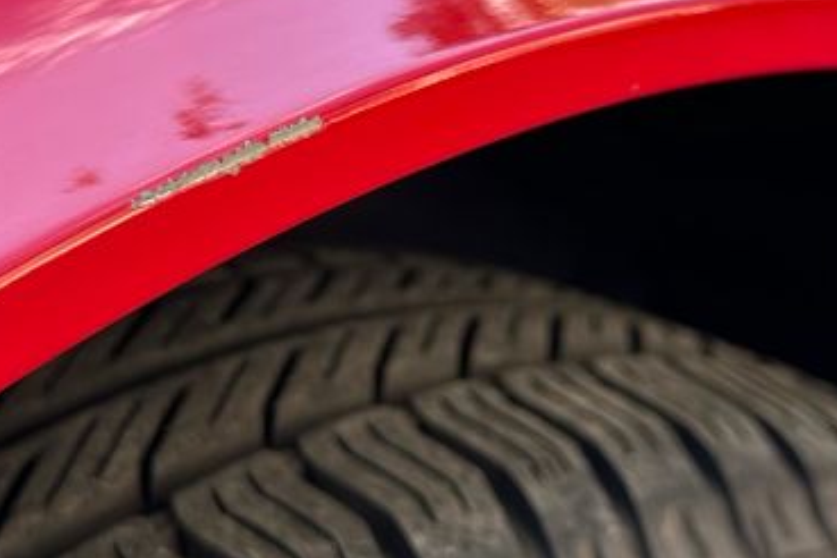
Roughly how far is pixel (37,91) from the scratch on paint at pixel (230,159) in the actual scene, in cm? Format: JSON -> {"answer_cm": 3.9}
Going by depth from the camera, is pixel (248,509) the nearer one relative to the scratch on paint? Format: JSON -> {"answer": false}
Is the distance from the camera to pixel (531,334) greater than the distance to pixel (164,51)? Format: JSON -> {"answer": true}
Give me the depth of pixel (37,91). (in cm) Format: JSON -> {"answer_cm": 48.5}
